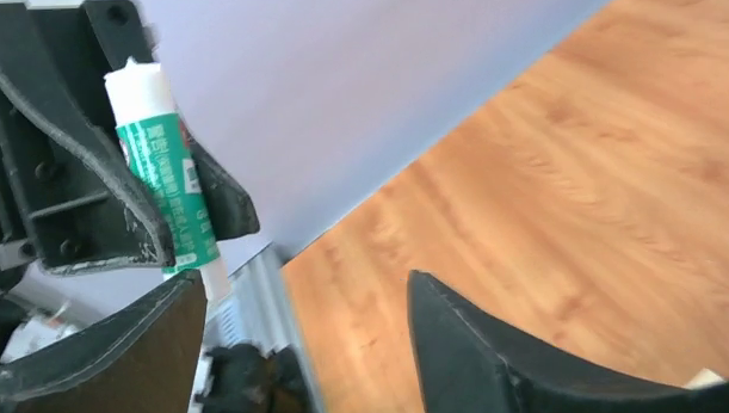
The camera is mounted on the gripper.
Guess how far the spot at pixel [656, 337] is from the lens. Measure in centimetres. Leave out the unit. 45.5
What's the length of the vector from the spot at pixel [185, 197] to the spot at pixel [724, 337]? Measure in centimetres. Leave out the unit. 45.0
How much farther into the scene does the spot at pixel [724, 337] lie than the spot at pixel [185, 197]? Measure in centimetres. Leave out the unit. 28.1
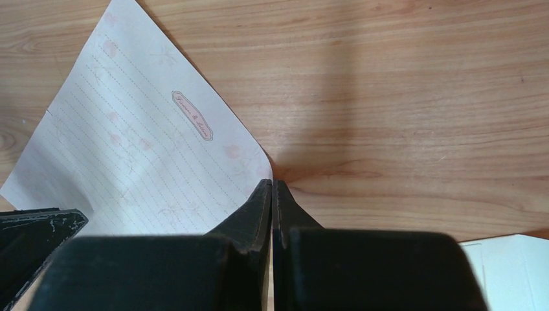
Guess how far the spot at pixel [322, 57] is from the lens. Measure in centimetres. Leave out the unit. 12.8
What's the length of the vector from the spot at pixel [125, 70] to the spot at pixel [144, 94]? Measure in centimetres. Leave out the unit. 1.7
How much farther into the scene does the spot at pixel [23, 205] lie than the spot at pixel [411, 107]? Measure in centimetres. Leave out the unit. 10.3
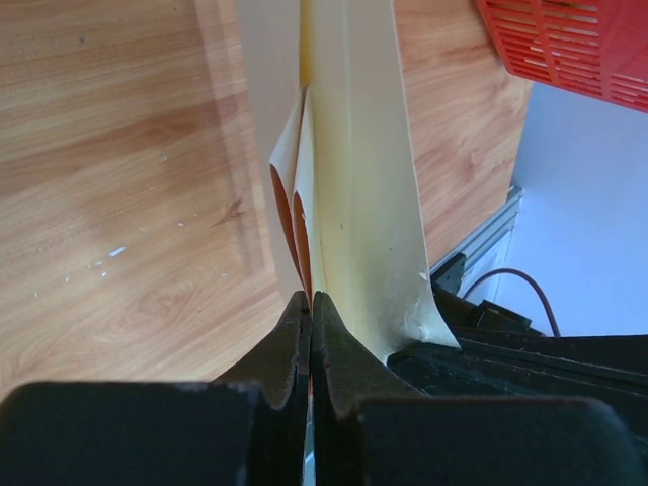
Guess how far the spot at pixel [241, 379] is from the lens. Measure in centimetres. Leave out the unit. 7.6
What's the length of the vector from the spot at pixel [573, 228] to the spot at pixel [200, 317]? Measure in centimetres. Leave out the unit. 64.4
